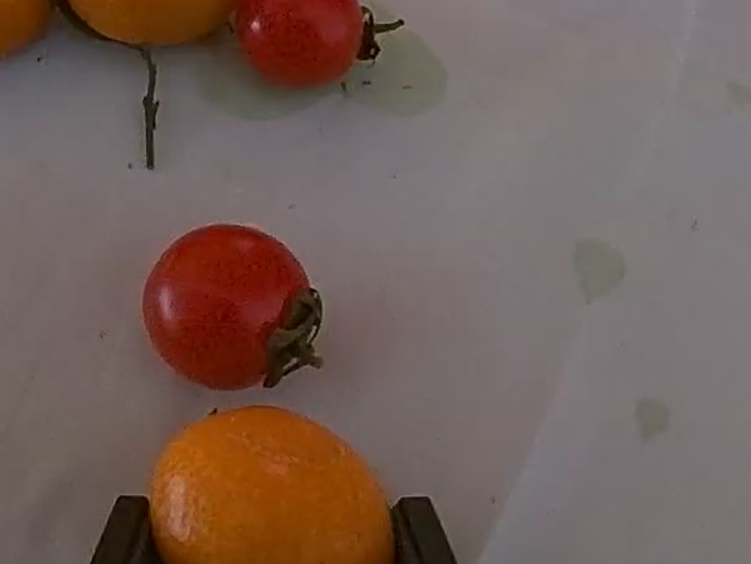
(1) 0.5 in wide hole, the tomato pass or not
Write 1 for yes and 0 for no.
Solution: 0
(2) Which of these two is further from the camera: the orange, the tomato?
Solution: The tomato.
